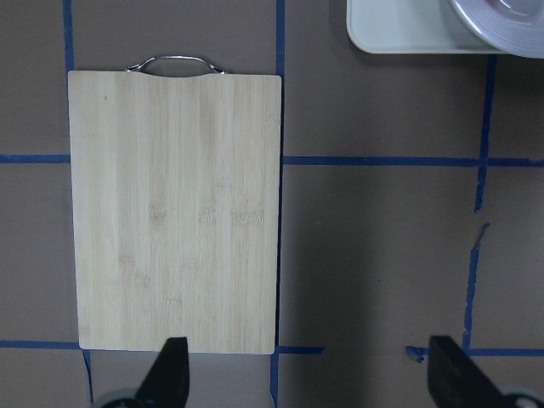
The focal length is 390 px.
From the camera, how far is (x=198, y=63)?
451 millimetres

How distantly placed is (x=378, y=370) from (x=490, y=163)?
0.289m

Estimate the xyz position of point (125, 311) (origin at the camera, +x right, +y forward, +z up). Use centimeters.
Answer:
(-18.4, 48.8, -13.1)

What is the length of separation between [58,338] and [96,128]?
0.273m

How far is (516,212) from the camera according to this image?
467 millimetres

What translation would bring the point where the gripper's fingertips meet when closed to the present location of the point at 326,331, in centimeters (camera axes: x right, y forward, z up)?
(5.4, 33.6, -10.1)

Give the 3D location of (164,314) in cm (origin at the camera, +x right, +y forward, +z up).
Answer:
(-13.6, 48.7, -13.4)

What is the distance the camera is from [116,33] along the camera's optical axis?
1.472 ft

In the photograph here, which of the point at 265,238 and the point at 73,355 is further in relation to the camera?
the point at 73,355

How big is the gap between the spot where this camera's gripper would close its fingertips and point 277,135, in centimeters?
32.4

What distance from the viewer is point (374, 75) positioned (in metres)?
0.451

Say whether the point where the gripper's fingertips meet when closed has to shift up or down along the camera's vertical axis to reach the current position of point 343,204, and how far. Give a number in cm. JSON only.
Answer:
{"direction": "up", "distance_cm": 5.9}

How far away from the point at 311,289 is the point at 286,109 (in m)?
0.221

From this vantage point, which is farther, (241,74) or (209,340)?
(209,340)

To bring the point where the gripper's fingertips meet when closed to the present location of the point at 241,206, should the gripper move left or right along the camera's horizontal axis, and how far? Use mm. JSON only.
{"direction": "left", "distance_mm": 51}

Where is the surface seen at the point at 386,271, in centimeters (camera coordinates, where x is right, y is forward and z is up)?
(13.7, 48.4, -8.1)

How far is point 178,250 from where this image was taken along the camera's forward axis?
0.474 m

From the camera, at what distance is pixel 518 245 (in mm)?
473

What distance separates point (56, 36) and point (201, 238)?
28.5cm

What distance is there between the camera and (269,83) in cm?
44.5

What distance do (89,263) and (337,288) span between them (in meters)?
0.305

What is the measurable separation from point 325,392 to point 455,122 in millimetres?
370

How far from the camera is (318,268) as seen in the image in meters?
0.485

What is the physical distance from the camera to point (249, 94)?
17.56 inches

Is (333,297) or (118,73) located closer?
(118,73)
